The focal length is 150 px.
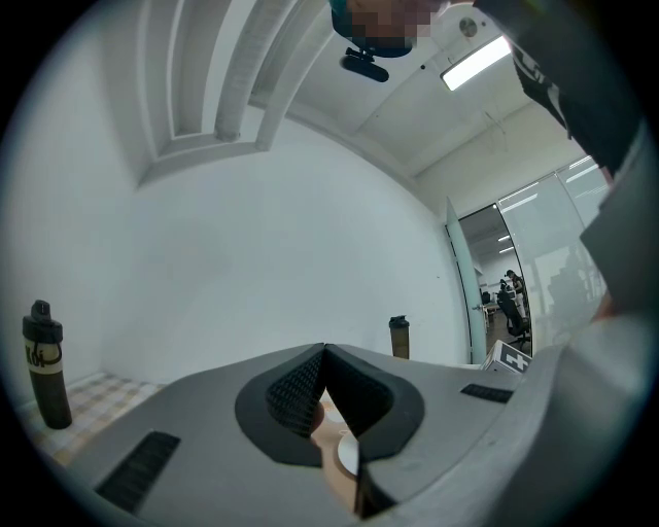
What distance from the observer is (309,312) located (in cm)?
62.3

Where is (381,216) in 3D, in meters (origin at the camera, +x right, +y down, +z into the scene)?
(0.396, -0.351, 1.124)

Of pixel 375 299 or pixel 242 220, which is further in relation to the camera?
pixel 375 299

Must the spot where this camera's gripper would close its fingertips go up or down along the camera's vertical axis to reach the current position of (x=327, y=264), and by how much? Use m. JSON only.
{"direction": "up", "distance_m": 0.047}

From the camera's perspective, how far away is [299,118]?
108.8 cm

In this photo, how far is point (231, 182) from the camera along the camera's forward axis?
59.1 cm

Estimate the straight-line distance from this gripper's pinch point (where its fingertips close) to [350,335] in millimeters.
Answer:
660

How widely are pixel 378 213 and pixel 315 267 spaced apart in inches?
28.09

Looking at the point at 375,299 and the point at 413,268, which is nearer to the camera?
the point at 375,299

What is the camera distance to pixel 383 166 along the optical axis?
1837 millimetres

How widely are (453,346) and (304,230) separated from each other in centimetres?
185.3

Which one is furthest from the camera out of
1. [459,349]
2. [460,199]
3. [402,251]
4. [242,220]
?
[460,199]

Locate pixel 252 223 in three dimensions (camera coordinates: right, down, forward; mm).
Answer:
(-320, -162, 601)

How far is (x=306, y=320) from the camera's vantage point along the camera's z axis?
60.6 cm

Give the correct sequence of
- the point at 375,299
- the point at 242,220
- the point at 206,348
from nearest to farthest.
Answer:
1. the point at 206,348
2. the point at 242,220
3. the point at 375,299

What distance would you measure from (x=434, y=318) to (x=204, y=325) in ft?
5.026

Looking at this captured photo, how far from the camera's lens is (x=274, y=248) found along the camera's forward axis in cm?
62.2

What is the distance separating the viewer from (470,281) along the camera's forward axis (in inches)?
66.48

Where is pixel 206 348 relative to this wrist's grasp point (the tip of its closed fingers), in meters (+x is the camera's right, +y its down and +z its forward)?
(-0.408, 0.227, 0.280)

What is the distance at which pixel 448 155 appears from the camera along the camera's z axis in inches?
72.22

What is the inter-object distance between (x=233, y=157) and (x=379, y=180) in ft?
3.938

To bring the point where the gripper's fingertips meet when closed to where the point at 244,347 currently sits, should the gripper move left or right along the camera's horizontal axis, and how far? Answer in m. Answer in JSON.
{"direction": "left", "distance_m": 0.299}

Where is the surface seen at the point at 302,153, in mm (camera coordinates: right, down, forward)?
(-177, -709, 883)

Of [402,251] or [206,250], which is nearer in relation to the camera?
[206,250]

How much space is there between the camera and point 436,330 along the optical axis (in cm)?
112.6

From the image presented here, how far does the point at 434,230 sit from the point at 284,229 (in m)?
1.890

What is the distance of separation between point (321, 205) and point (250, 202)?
37.6 cm
